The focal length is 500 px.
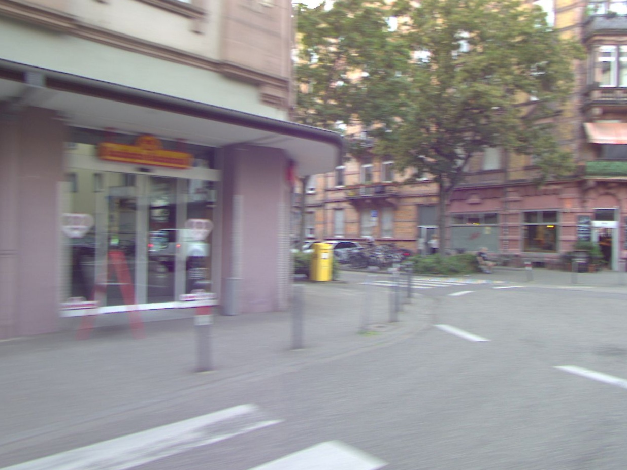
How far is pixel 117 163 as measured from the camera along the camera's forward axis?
797 cm

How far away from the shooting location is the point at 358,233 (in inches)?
1439

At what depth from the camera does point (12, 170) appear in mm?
6326

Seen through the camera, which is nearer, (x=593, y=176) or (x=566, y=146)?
(x=566, y=146)

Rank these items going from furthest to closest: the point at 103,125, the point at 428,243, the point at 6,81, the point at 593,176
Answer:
the point at 428,243 → the point at 593,176 → the point at 103,125 → the point at 6,81

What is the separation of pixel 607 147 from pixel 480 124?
659 cm

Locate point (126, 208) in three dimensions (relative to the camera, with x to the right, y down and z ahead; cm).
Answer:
(-648, -88, 1700)

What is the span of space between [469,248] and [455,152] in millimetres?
7428

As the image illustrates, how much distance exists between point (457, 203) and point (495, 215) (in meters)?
2.58

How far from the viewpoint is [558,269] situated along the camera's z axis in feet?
77.0

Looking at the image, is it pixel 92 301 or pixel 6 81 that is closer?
pixel 6 81

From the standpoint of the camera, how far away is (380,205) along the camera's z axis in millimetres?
35362

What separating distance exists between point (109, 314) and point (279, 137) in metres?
4.03

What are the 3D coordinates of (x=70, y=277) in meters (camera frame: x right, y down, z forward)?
(-6.40, 1.07, 12.87)

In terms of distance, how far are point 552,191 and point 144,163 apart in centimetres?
2416

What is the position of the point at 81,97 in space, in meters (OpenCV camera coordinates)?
(-3.01, -1.72, 6.34)

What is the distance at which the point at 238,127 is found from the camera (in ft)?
26.5

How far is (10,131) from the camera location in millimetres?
6289

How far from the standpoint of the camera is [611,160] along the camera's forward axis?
83.0 feet

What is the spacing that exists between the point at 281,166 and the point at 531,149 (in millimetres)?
17580

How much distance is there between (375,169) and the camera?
117 feet

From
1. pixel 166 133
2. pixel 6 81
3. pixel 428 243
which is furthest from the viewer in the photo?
pixel 428 243
